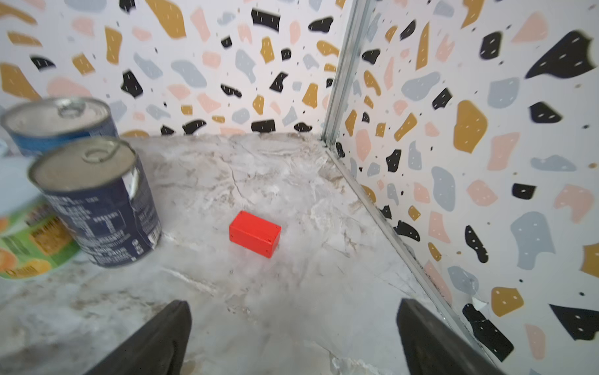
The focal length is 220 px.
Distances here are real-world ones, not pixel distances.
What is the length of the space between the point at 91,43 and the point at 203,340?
0.437 meters

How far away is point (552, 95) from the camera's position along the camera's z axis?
22.0 centimetres

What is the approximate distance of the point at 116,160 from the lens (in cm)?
20.2

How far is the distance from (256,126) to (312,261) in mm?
334

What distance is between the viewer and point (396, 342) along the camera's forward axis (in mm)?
234

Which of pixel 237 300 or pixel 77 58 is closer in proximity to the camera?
pixel 237 300

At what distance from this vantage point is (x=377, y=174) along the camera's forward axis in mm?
450

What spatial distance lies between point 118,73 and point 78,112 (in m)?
0.171

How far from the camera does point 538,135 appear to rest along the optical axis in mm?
232

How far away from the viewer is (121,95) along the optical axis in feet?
1.279

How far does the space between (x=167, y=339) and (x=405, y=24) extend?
467 mm

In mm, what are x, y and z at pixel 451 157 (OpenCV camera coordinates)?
(213, -39, 314)

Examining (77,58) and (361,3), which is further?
(361,3)

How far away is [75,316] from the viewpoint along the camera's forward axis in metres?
0.201

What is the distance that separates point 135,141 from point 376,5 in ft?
1.657

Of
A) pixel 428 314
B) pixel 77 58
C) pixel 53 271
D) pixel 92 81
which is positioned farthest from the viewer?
pixel 92 81

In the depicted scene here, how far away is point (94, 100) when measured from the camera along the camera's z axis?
10.39 inches

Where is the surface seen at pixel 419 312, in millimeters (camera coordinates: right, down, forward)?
(46, 44, 86)

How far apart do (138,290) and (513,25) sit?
476 mm

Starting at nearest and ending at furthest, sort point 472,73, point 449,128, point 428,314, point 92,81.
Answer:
point 428,314, point 472,73, point 449,128, point 92,81

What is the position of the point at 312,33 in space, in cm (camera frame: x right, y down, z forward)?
(2.5, -28.4, 43.5)

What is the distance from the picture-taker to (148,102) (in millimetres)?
410

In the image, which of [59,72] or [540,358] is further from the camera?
[59,72]
